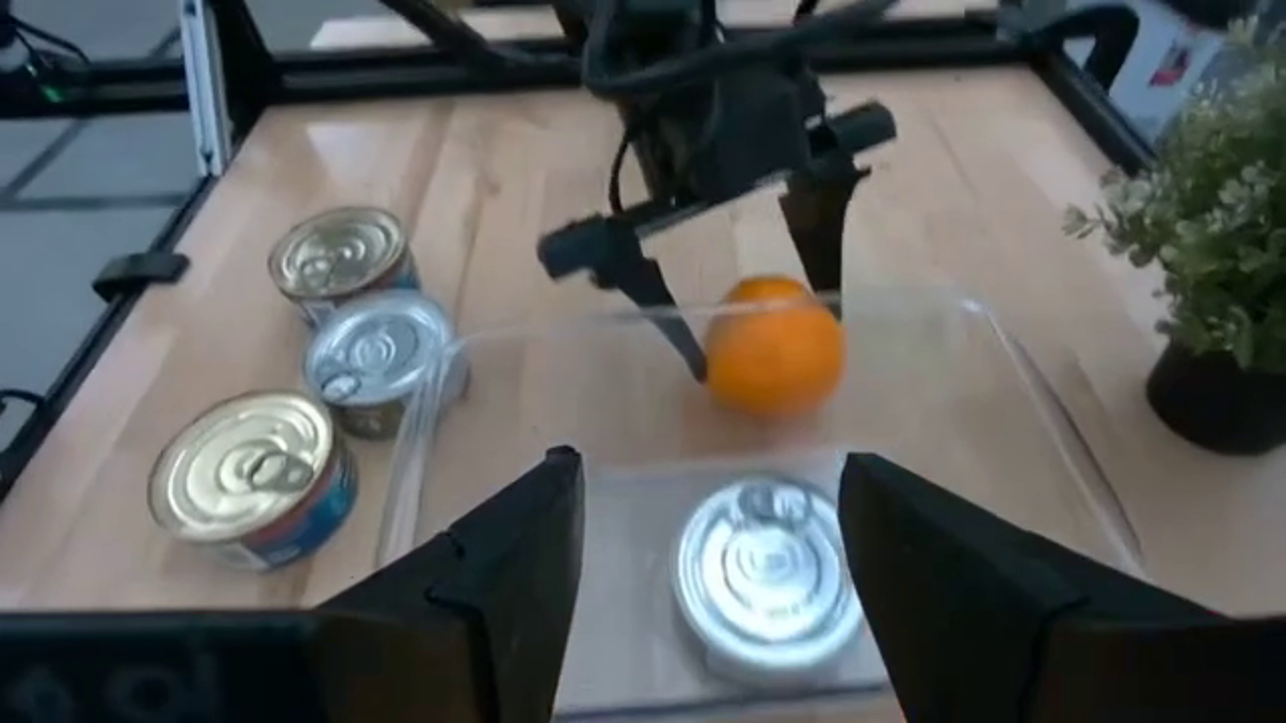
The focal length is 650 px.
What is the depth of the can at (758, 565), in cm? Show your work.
Physical span ≈ 8.2 cm
Endpoints: (737, 480), (786, 677)
Span in the image = sqrt((786 - 737)^2 + (677 - 480)^2) = 203 px
Depth = focal length * physical span / span in the image = 650 * 8.2 / 203 = 26.3 cm
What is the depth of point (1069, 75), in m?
0.543
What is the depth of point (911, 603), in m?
0.081
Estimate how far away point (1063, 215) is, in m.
0.453
